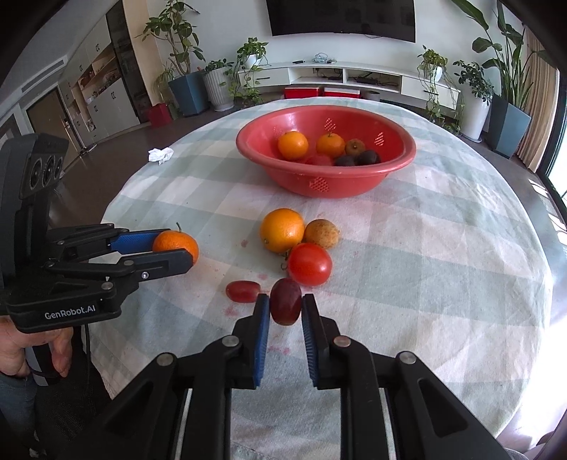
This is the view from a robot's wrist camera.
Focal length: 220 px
What depth does the camera see the checked cloth at (x=425, y=248) at (centimetres)? Tell me briefly.

17.0 centimeters, roughly.

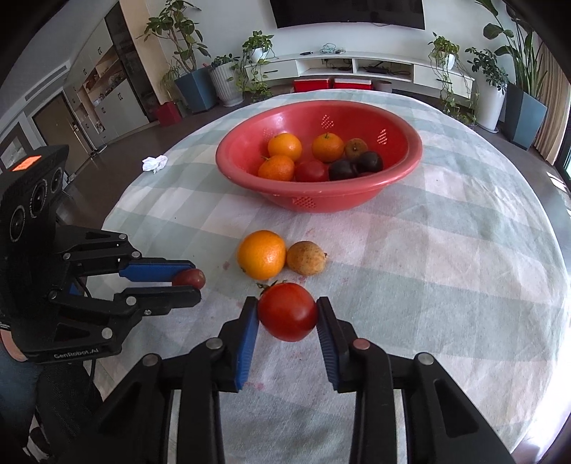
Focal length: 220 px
What depth does the camera see the smaller speckled tan fruit at (x=305, y=257) at (centimetres)? Tell me briefly.

15.0 centimeters, roughly.

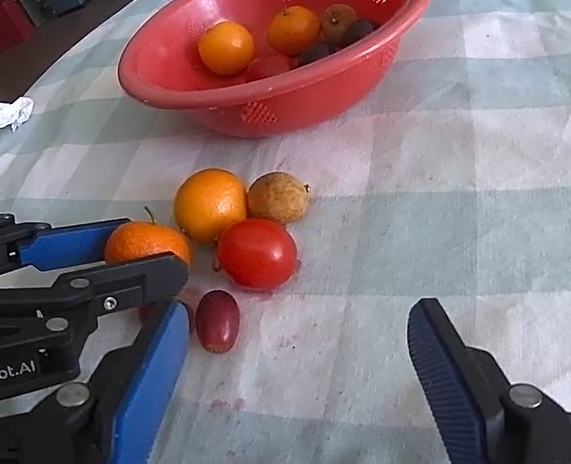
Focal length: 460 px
What depth does the camera see the point at (x=391, y=419) at (centimetres)? Tell me briefly.

15.3 centimeters, roughly.

